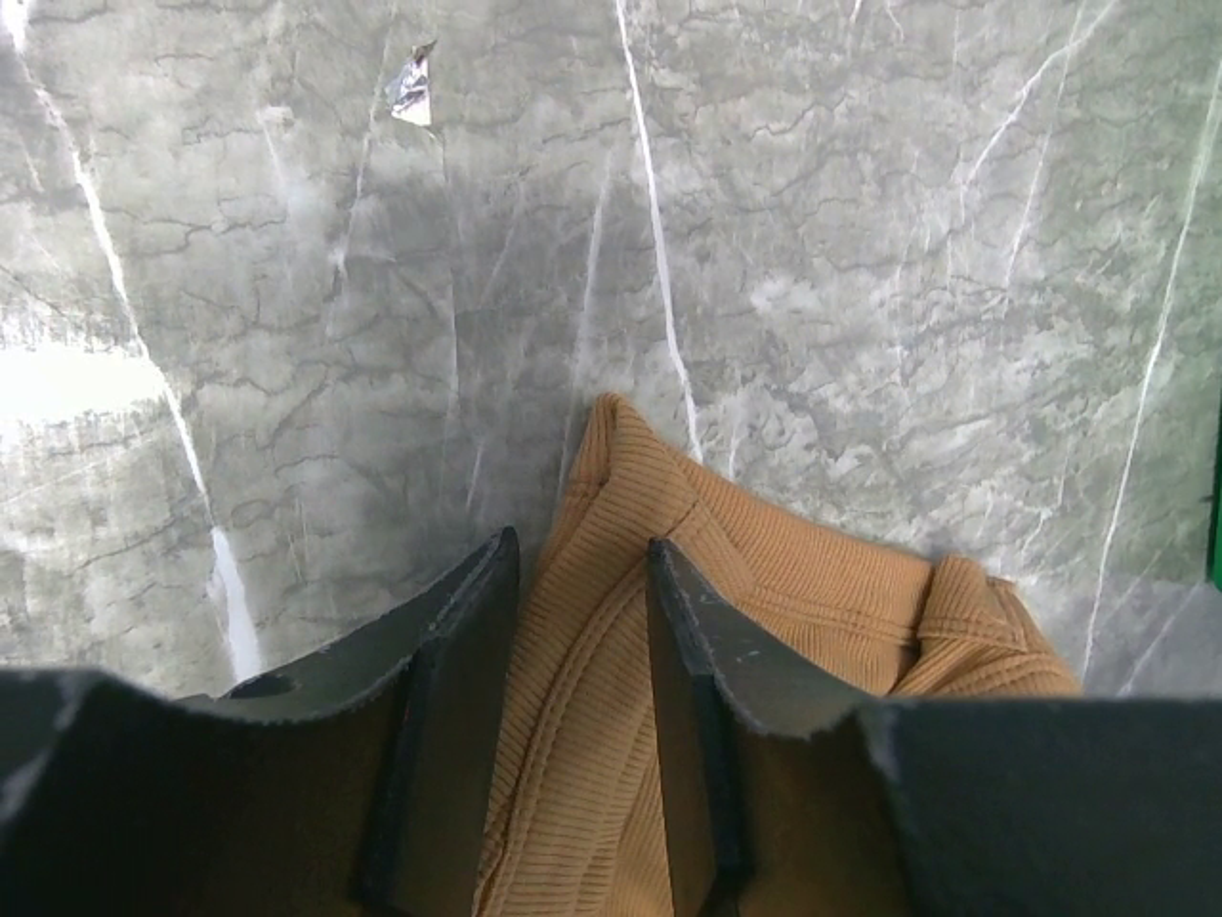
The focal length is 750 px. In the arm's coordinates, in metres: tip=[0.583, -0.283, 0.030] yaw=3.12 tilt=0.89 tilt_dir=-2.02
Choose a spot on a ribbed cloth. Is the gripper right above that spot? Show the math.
Ribbed cloth: pixel (892, 621)
Where the gripper would land: (578, 552)
Gap right in the image ≈ 0.091 m
Gap up in the image ≈ -0.027 m
Image right, in the arm's axes = (cos(yaw), sin(yaw)) = (cos(3.12), sin(3.12)) = (-1.000, 0.022)
Image up, in the arm's axes = (-sin(yaw), cos(yaw)) = (-0.022, -1.000)
Move = gap right * image right + gap up * image up = 0.091 * (-1.000, 0.022) + (-0.027) * (-0.022, -1.000) = (-0.090, 0.029) m
Goal = tip + move = (0.583, -0.283) + (-0.090, 0.029) = (0.493, -0.254) m
Distance to move = sqrt((-0.090)^2 + 0.029^2) = 0.095 m
Lined up (within 0.02 m)? 0.095 >= 0.02, so no
